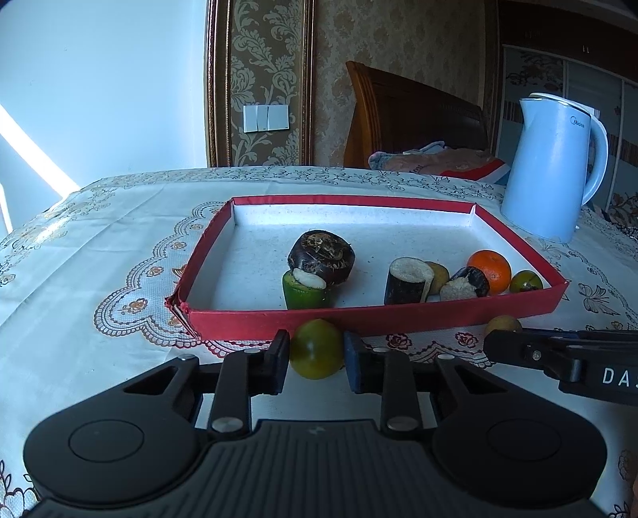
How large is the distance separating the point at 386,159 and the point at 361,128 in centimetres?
16.9

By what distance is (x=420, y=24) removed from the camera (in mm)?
1256

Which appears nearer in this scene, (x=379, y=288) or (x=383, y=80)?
(x=379, y=288)

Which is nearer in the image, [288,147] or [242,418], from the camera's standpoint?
[242,418]

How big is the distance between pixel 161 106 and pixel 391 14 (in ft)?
4.087

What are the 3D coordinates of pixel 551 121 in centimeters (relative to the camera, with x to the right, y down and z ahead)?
(35.9, -21.9, 30.7)

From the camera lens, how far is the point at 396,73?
4.258 feet

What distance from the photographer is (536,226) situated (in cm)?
37.6

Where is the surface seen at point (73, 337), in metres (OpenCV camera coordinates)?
(-0.188, 0.056, 0.170)

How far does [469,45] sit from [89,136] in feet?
8.619

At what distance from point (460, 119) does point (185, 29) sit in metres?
1.868

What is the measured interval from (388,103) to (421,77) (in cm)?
55.4

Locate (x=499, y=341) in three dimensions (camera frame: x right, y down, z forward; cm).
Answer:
(10.5, 4.4, 14.3)

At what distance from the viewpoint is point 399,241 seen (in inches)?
12.55

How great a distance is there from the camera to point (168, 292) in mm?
230

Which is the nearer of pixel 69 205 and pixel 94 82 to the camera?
pixel 69 205

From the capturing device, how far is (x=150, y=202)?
424 millimetres

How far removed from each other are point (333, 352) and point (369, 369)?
4.8cm

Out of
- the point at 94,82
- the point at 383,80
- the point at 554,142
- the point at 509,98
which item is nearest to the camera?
the point at 554,142

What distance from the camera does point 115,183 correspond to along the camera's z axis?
1.779 feet

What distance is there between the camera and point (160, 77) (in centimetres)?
65.3

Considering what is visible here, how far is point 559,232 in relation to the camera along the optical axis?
36.1 centimetres

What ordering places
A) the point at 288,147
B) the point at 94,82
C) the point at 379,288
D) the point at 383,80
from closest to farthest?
the point at 379,288 → the point at 94,82 → the point at 288,147 → the point at 383,80
